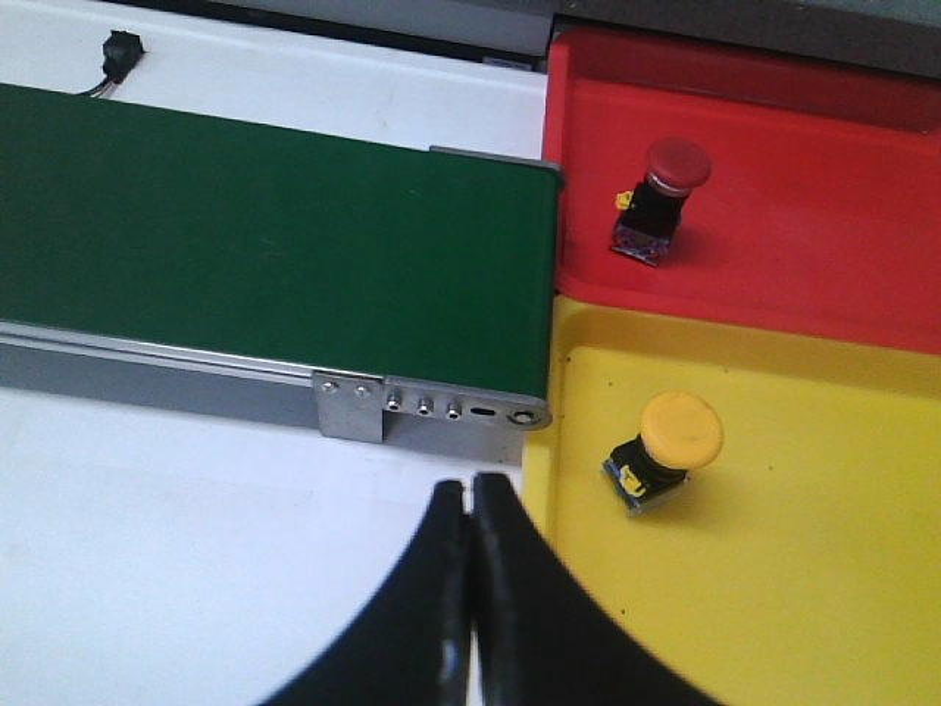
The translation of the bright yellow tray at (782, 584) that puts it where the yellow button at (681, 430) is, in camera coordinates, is 0.063 m to the left, 0.083 m up and 0.041 m back.
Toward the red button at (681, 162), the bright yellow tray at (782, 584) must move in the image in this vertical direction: up.
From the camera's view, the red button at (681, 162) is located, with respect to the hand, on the right.
